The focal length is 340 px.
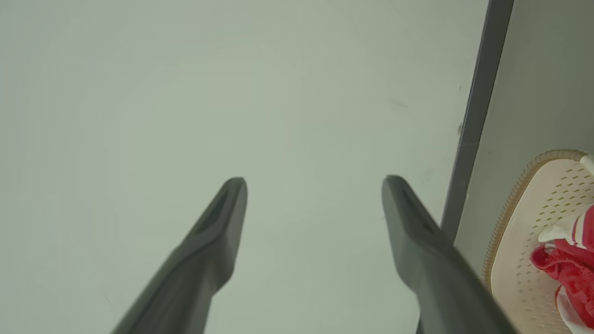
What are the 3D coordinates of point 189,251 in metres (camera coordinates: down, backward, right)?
(0.020, -0.082, -0.026)

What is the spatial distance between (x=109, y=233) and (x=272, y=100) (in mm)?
394

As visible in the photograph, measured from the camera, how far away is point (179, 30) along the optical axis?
1.590 ft

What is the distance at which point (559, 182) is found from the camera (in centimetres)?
38.8

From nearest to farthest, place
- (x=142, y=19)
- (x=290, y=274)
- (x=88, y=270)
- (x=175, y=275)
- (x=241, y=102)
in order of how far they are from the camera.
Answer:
(x=175, y=275), (x=142, y=19), (x=241, y=102), (x=88, y=270), (x=290, y=274)

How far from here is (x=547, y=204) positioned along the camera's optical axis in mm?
414

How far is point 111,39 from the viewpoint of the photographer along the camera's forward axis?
0.47 metres

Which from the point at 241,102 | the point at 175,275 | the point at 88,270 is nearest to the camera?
the point at 175,275

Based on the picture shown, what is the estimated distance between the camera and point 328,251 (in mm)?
786

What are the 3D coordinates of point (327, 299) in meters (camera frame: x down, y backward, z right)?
(0.336, -0.877, 0.079)

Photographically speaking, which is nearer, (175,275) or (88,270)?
(175,275)

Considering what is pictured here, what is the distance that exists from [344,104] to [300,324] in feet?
2.04

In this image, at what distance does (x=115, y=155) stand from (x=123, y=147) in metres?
0.02

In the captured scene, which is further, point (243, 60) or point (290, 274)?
point (290, 274)

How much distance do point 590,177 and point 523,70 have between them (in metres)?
0.24

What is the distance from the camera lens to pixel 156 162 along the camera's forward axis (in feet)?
1.92

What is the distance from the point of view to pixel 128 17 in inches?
18.29

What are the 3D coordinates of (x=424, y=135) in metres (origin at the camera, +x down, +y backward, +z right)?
(-0.062, -0.663, 0.245)

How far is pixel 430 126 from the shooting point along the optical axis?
655 millimetres

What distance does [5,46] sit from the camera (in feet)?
1.48

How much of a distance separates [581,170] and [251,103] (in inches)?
17.44

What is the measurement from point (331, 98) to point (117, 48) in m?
0.33

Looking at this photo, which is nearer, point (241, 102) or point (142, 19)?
point (142, 19)
